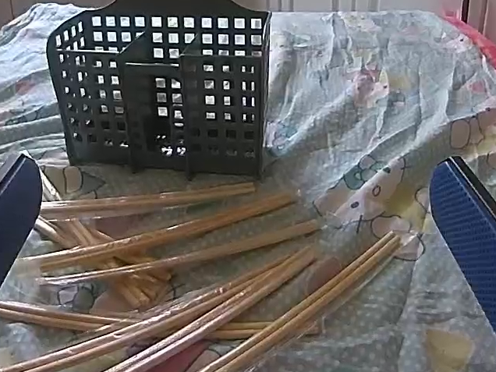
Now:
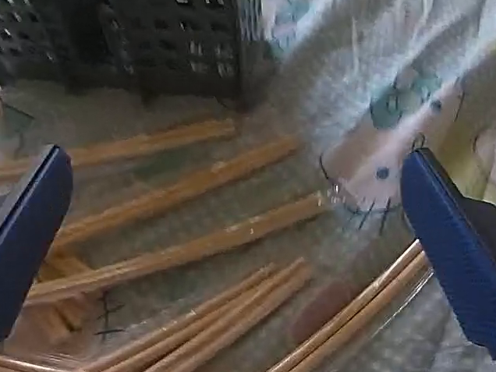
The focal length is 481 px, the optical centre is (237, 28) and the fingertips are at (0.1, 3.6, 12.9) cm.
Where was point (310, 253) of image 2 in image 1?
[313, 246]
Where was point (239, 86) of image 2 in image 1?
[257, 164]
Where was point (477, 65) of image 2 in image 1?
[414, 150]
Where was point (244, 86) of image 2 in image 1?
[260, 166]
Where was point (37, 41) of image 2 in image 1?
[115, 130]
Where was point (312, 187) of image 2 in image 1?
[309, 217]
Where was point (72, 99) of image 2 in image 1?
[134, 175]
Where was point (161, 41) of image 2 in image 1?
[208, 130]
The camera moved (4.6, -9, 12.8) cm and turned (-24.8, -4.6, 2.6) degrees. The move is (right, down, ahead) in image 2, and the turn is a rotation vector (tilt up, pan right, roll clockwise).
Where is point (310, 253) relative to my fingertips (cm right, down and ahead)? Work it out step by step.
Match in image 1: (313, 246)
Lens distortion: noticeable, but triangulation still works here
Without the rotation = (313, 246) rotated by (24.8, 4.6, -2.6) degrees = (350, 22)
Disparity in y = 22 - 253 = -231 px
Pixels from centre = 22 - 28 = -6 px
Depth = (focal length · move down - pixels from centre · move ahead) / disparity = (481 · (-9) - (-6) · 12.8) / (-231) = (-4329 - (-76.8)) / (-231) = -4252.2 / (-231) = 18.4 cm
Right of the camera ≈ 3.1 cm
Down from the camera ≈ 9.5 cm
Offset = (right, down, depth) - fingertips = (3.1, 9.5, 18.4) - (0.1, 3.6, 12.9) = (3.0, 5.9, 5.5) cm
Between the fingers? no
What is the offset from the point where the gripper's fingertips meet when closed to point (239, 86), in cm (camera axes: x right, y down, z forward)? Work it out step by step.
Match in image 1: (257, 164)
Lens distortion: small
Without the rotation = (257, 164) rotated by (24.8, 4.6, -2.6) degrees = (297, -50)
Disparity in y = -50 - 86 = -136 px
Pixels from centre = -50 - 28 = -78 px
Depth = (focal length · move down - pixels from centre · move ahead) / disparity = (481 · (-9) - (-78) · 12.8) / (-136) = (-4329 - (-998.4)) / (-136) = -3330.6 / (-136) = 24.5 cm
Right of the camera = (x - centre x) · depth / focal length = (239 - 237) · 24.5 / 481 = 0.1 cm
Down from the camera = (y - centre y) · depth / focal length = (86 - 28) · 24.5 / 481 = 3.0 cm
Offset = (right, down, depth) - fingertips = (0.1, 3.0, 24.5) - (0.1, 3.6, 12.9) = (0.0, -0.6, 11.6) cm
Between the fingers? no
